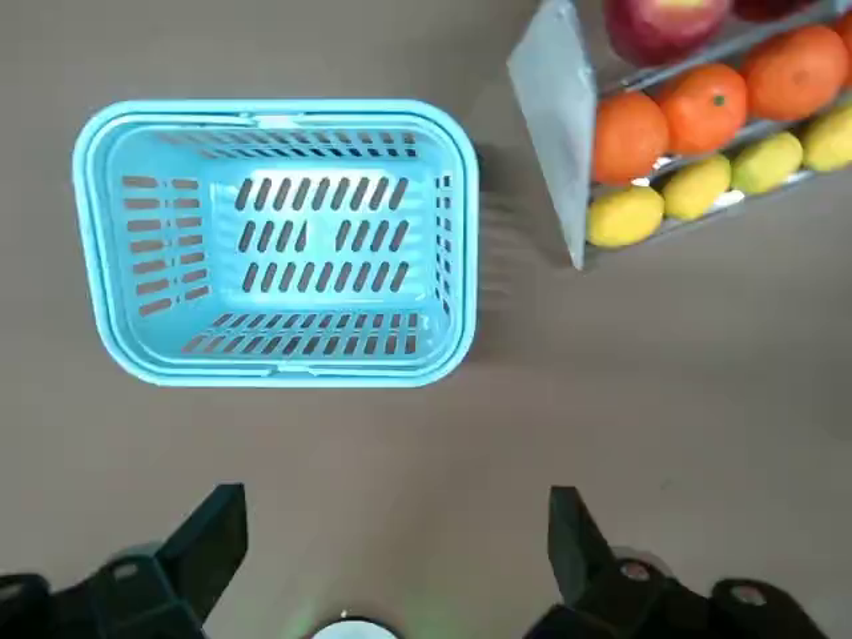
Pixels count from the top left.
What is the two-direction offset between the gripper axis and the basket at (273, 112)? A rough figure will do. To center the basket at (273, 112) on the tool axis, the gripper moves 12 cm left and 18 cm up.
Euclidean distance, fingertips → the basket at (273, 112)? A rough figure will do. Measured from the fingertips, the basket at (273, 112) is 34 cm away.
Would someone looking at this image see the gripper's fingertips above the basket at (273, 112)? No.
